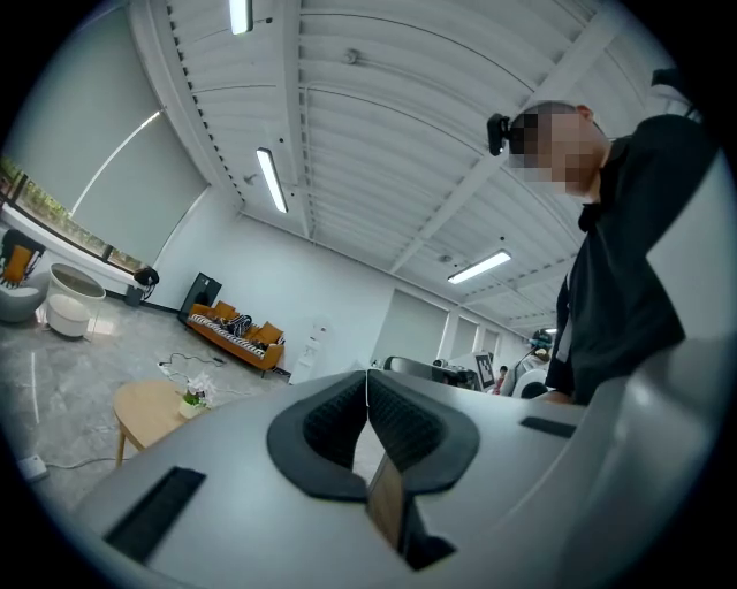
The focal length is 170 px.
Comparing how far the surface at (x=221, y=387) and the surface at (x=496, y=232) are from the camera, the nearer is the surface at (x=221, y=387).
The actual distance between the surface at (x=496, y=232) and the surface at (x=221, y=387) is close to 3.96 metres.
The scene depth at the surface at (x=476, y=272) is 2.34 metres.
When the surface at (x=358, y=283) and the surface at (x=358, y=136) are compared by camera distance, the farther is the surface at (x=358, y=283).
The surface at (x=446, y=321) has a depth from the camera of 4.09 metres.
Going straight from the surface at (x=288, y=275) to the surface at (x=358, y=136) covers 2.90 metres.
